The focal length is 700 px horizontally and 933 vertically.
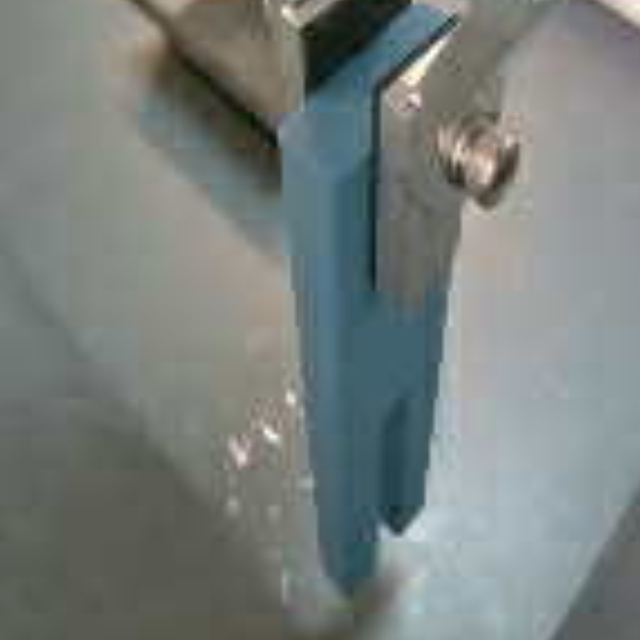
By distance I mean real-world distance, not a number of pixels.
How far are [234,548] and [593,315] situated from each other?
0.189m

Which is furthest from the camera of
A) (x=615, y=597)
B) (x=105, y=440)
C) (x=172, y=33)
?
(x=172, y=33)

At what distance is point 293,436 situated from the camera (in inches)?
12.11

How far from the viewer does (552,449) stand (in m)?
0.303

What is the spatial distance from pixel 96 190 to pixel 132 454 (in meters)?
0.136

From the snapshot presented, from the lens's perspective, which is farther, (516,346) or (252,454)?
(516,346)

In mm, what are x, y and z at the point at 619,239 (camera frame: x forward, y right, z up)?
(355, 154, 31)

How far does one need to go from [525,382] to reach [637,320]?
65 mm

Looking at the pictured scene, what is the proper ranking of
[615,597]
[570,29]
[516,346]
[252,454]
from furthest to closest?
[570,29]
[516,346]
[252,454]
[615,597]

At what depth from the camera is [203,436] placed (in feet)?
1.012

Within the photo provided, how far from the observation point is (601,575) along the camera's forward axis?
10.55 inches

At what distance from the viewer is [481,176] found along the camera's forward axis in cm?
11.7

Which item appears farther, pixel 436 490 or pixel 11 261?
pixel 11 261

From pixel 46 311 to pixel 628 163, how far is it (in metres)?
0.307

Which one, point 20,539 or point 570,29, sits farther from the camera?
point 570,29

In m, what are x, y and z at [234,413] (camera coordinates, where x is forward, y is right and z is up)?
(0.313, -0.038, -0.032)

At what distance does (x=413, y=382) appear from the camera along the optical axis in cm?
19.4

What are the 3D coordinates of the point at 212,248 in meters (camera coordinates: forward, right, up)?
(0.355, -0.054, 0.027)

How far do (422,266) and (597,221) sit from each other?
25.4 cm

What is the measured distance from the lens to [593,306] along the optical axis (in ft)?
1.104

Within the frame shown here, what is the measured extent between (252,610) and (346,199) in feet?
0.521

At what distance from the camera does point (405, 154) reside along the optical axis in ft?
0.407

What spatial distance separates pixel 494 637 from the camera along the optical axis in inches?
10.53
